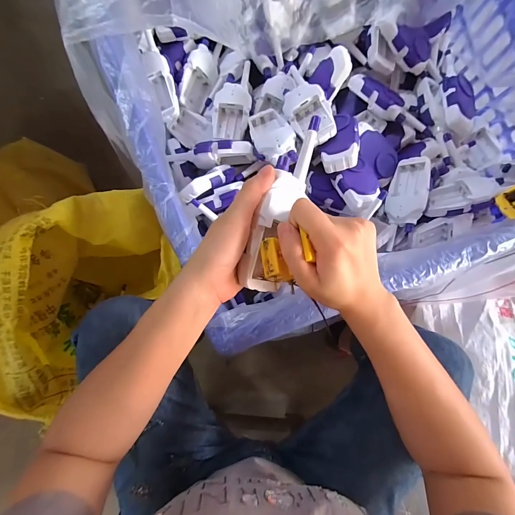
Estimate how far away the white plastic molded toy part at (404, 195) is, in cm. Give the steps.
Endpoints: (421, 156), (401, 226)
Actual size ≈ 12.4 cm
Apparent size = √((421 − 401)² + (226 − 156)²) = 73 px
Focal length ≈ 290 px
Depth = focal length × actual size / apparent size = 290 × 12.4 / 73 = 49.3 cm
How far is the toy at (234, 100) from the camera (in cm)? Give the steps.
Endpoints: (246, 60), (240, 140)
Actual size ≈ 14.2 cm
Apparent size = √((246 − 240)² + (140 − 60)²) = 80 px
Depth = focal length × actual size / apparent size = 290 × 14.2 / 80 = 51.5 cm
